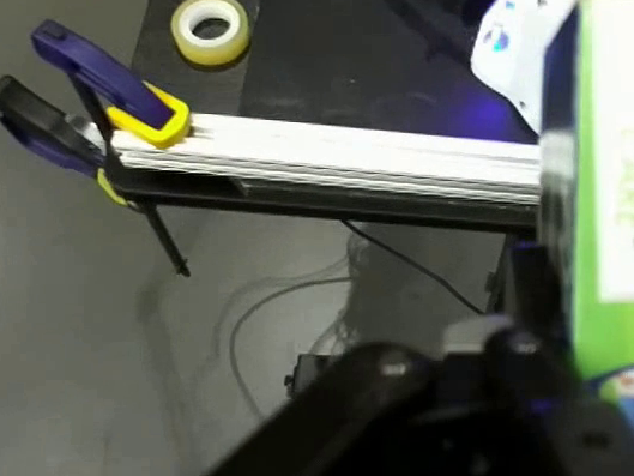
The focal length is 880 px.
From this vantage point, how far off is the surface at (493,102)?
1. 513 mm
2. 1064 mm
1. 513 mm
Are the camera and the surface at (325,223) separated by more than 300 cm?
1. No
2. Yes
1. No
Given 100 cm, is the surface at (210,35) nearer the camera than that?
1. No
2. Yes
2. Yes
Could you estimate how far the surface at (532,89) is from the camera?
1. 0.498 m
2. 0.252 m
1. 0.498 m
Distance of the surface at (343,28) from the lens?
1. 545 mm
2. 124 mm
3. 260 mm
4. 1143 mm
1. 545 mm
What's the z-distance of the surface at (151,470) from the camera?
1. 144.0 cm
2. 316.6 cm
1. 144.0 cm
